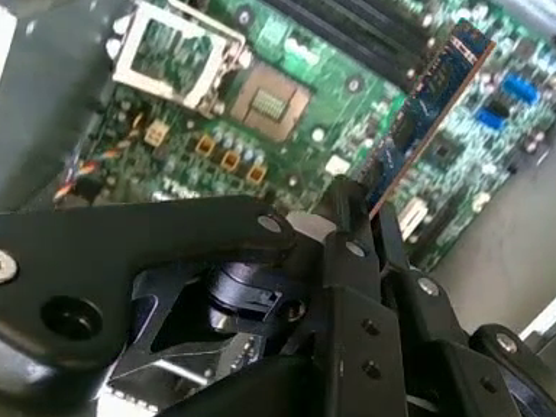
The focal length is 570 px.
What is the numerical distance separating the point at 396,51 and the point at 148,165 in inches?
6.89

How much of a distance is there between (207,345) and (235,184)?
0.287 meters

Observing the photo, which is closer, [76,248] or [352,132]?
[76,248]

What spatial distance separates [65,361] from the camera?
6.6 centimetres

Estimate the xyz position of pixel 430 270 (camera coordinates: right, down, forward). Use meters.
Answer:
(0.111, 0.045, 0.407)

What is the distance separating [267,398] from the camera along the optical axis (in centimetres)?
7.7

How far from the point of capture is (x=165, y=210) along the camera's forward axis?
102 mm

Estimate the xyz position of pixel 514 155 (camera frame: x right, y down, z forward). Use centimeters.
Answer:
(15.2, -3.4, 35.6)

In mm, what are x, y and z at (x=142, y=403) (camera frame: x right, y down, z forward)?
(-65, 94, 280)

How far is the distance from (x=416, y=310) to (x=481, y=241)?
272mm

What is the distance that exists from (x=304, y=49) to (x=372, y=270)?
0.244 metres

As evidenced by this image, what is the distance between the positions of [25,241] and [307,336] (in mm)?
46

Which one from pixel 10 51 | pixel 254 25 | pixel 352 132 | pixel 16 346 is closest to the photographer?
pixel 16 346

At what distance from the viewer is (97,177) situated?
1.290 feet

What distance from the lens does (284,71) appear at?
351 millimetres

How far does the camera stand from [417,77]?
33.6cm

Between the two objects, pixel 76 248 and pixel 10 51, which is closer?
pixel 76 248

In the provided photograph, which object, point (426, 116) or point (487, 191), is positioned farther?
point (487, 191)

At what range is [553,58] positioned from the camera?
1.070 ft

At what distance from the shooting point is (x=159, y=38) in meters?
0.349

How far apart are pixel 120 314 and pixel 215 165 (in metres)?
0.311

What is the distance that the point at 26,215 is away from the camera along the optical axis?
0.084 meters

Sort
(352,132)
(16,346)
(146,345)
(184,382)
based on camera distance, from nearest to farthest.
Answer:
(16,346) < (146,345) < (184,382) < (352,132)
